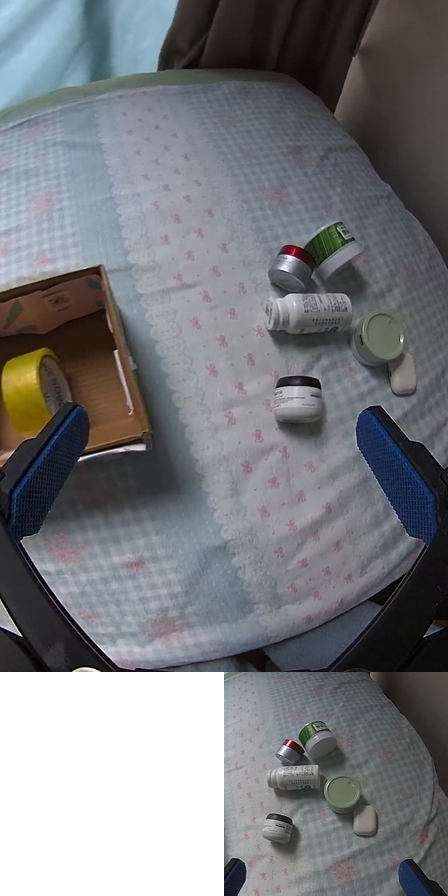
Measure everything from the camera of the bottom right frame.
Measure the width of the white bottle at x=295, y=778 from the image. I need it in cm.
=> roughly 4.8 centimeters
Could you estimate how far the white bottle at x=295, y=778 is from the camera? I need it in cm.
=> It's about 34.7 centimeters away.
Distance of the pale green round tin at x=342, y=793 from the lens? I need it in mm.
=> Around 335 millimeters.
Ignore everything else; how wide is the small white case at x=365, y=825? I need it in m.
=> The small white case at x=365, y=825: about 0.048 meters.
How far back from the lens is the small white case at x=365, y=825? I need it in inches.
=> 13.3 inches or so.
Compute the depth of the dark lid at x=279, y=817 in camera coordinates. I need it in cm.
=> 33.0 centimeters.
